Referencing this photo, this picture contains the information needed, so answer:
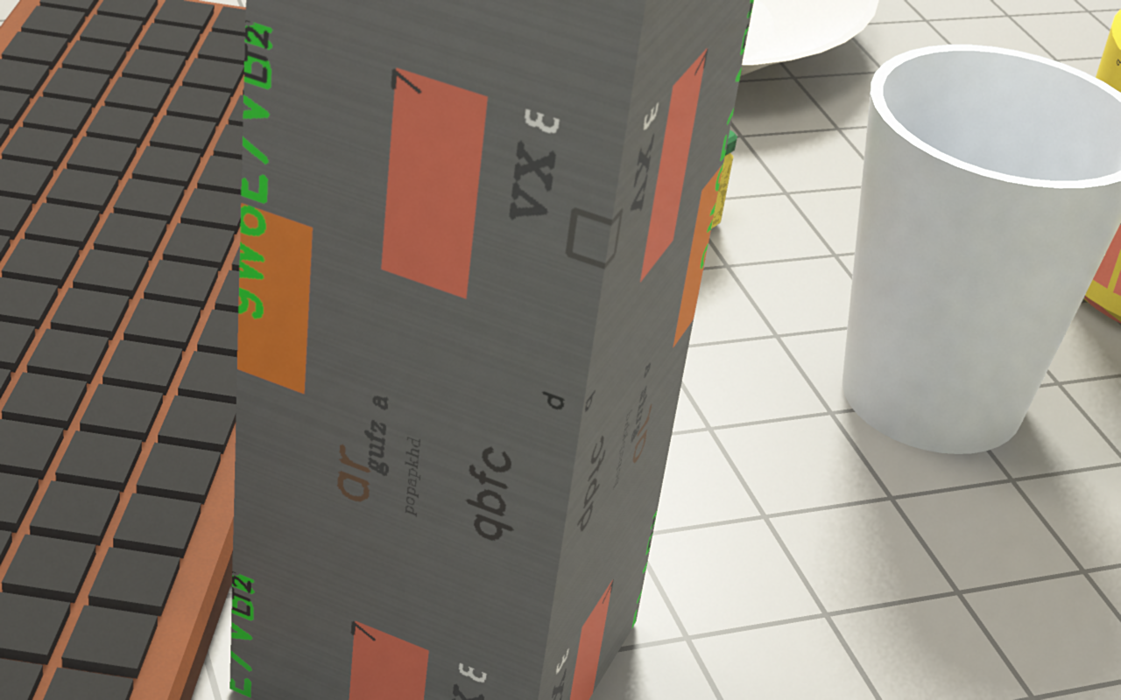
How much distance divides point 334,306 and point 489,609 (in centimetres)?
6.9

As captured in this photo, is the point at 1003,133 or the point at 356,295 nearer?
the point at 356,295

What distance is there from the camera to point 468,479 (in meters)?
0.368

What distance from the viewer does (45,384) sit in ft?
1.577

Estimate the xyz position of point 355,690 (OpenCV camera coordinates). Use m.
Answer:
(-0.043, 0.072, 0.412)

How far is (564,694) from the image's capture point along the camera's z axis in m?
0.412

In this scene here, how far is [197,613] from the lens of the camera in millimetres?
427

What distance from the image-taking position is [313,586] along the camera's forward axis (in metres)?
0.400

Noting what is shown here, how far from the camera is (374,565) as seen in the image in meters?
0.390

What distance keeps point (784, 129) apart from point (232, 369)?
0.808 ft

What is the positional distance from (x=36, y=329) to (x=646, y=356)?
0.639 feet

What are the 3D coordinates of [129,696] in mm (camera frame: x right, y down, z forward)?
(-89, 71, 404)

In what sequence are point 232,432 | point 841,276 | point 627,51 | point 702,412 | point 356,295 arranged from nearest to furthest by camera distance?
point 627,51, point 356,295, point 232,432, point 702,412, point 841,276

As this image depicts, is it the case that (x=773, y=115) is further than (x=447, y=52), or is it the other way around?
(x=773, y=115)

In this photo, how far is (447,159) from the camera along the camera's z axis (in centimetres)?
33.2

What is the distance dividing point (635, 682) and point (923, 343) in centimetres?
12.5

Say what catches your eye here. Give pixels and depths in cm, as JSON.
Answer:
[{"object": "cup", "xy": [975, 238], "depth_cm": 48.0}]

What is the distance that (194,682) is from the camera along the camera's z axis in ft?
1.392
